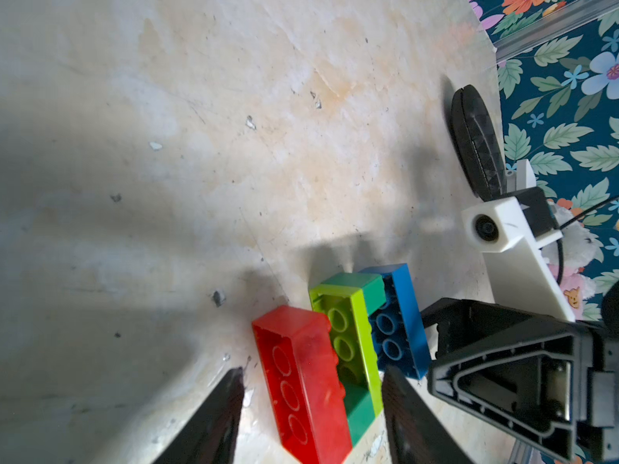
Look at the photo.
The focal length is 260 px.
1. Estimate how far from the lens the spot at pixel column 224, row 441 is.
Its depth is about 0.080 meters.
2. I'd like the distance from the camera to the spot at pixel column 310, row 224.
The camera is 0.154 meters from the spot at pixel column 310, row 224.
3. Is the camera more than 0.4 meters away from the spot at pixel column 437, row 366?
no
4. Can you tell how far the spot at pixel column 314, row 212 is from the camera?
That's 0.157 meters.
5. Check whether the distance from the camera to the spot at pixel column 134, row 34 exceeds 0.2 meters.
no
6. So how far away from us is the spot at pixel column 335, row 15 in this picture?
Its depth is about 0.186 meters.
